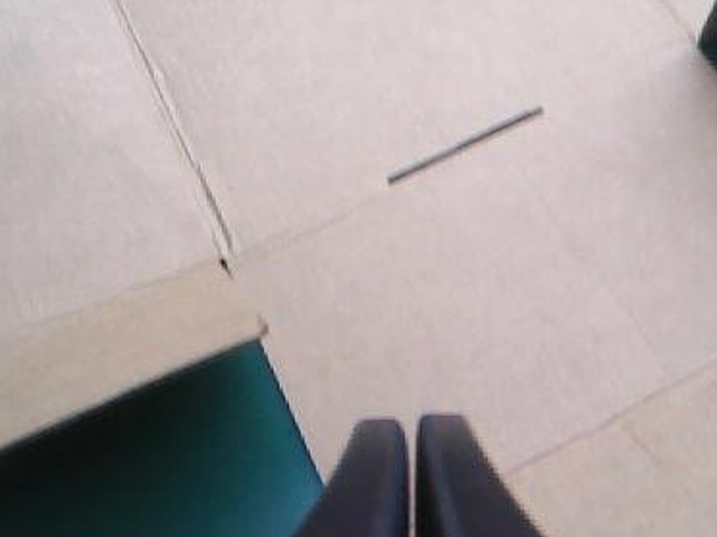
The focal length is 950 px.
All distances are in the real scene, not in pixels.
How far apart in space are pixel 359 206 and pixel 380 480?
21.6 cm

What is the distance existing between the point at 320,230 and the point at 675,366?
11.7cm

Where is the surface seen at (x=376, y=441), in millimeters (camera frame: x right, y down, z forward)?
(2, 19, 107)

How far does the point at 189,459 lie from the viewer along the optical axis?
279mm

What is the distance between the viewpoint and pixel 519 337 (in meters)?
0.286

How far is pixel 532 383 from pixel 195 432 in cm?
9.9

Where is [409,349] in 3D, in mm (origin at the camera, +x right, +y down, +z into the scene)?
(15, 24, 288)

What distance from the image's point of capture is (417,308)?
29.3 centimetres

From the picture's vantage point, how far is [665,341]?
0.281m

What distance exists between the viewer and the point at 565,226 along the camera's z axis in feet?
0.984

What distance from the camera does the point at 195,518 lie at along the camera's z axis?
27.1cm

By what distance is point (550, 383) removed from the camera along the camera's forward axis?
11.00 inches

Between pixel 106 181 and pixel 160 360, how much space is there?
0.407 feet

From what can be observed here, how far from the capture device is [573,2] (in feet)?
1.107

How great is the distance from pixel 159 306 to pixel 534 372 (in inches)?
4.34

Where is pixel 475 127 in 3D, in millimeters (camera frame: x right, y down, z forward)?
(39, -48, 318)

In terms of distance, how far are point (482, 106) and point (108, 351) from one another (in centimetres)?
15.3

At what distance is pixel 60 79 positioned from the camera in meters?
0.341
